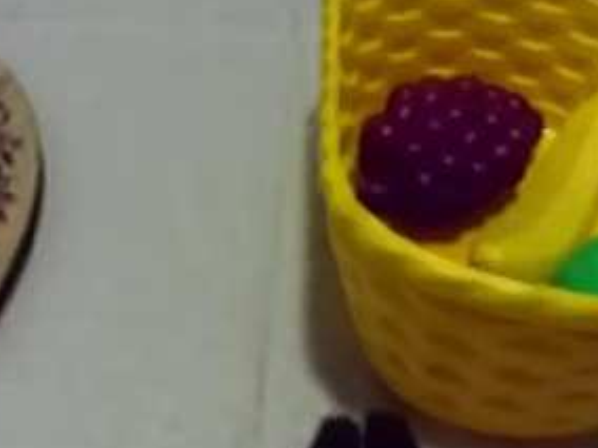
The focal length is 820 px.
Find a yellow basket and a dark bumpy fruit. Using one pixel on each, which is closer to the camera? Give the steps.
Yellow basket: at (525, 360), depth ≈ 24.6 cm
Dark bumpy fruit: at (451, 135), depth ≈ 35.0 cm
Compare the depths: 24.6 < 35.0
Answer: yellow basket
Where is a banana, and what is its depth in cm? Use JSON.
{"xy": [529, 236], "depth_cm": 33.3}
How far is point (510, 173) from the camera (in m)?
0.367
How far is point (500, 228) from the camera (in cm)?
33.9
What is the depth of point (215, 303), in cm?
33.3
